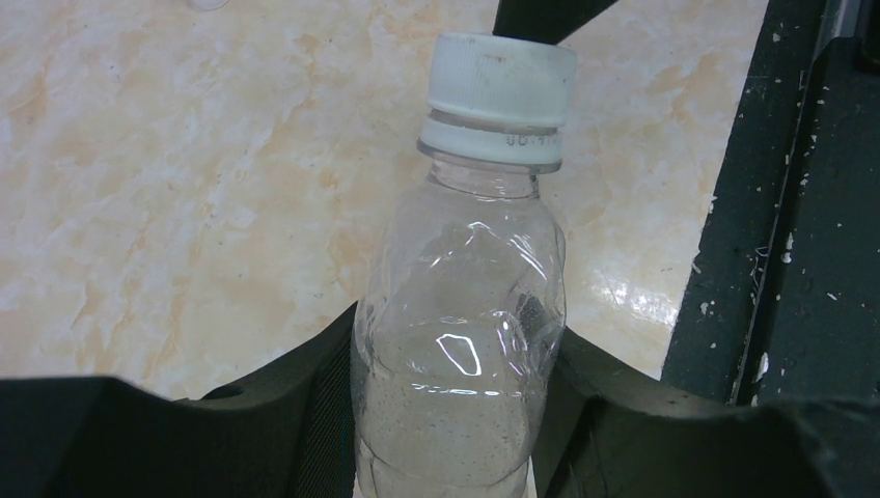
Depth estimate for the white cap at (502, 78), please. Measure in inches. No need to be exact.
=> About 3 in
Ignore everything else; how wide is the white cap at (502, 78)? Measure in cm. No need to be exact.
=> About 3 cm
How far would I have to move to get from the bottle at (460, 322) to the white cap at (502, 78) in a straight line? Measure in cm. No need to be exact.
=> About 5 cm
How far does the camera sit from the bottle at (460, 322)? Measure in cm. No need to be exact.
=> About 9 cm
